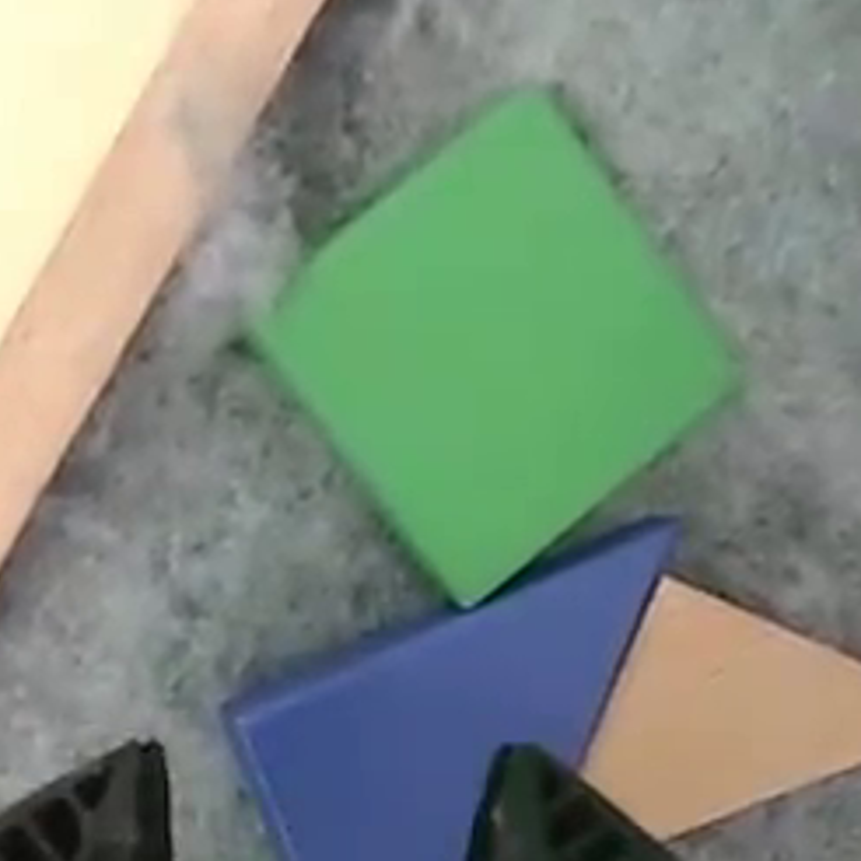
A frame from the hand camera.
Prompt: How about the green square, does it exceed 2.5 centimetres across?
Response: Yes.

